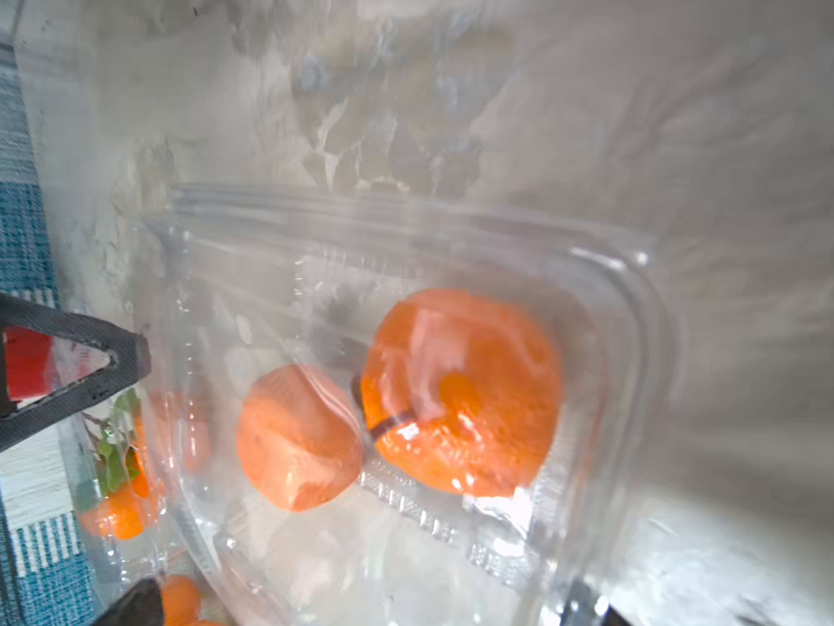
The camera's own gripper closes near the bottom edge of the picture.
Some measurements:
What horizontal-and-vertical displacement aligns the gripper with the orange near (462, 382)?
Right 2.6 cm, up 3.5 cm
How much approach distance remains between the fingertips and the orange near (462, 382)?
3.6 cm
